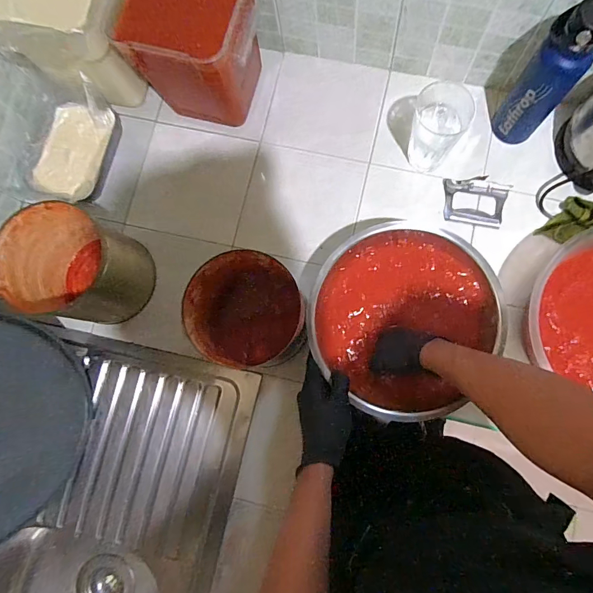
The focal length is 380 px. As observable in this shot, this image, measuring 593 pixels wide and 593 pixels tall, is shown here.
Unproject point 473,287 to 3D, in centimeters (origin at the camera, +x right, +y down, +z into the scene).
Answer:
(27.0, -1.3, 55.0)

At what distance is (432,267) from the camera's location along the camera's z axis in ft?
1.865

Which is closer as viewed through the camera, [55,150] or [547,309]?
[547,309]

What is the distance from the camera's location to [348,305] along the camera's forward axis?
0.576 meters

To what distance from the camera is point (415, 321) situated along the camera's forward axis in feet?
1.880

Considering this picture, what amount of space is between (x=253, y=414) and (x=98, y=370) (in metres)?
0.272

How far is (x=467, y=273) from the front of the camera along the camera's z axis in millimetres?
552

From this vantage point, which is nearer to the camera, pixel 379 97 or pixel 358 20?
pixel 358 20

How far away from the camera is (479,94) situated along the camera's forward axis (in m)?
0.661

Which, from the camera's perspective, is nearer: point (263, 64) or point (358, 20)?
point (358, 20)

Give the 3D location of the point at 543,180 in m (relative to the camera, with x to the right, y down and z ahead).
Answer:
(0.428, -0.198, 0.617)

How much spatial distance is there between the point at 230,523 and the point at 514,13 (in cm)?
87.0

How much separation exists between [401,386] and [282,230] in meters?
0.330

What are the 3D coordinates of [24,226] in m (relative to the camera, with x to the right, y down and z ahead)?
(-0.384, -0.098, 0.583)

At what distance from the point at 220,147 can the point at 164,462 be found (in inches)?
21.52

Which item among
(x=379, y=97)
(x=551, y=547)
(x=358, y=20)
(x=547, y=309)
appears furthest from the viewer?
(x=379, y=97)

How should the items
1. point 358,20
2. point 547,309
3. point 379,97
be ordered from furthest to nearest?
point 379,97 > point 358,20 > point 547,309

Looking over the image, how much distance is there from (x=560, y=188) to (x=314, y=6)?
1.678ft

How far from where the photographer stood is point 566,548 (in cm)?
38.3

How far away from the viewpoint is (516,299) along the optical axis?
0.589 m

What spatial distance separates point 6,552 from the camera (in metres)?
0.701

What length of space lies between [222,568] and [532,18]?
93.3 centimetres

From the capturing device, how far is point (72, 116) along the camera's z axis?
718mm
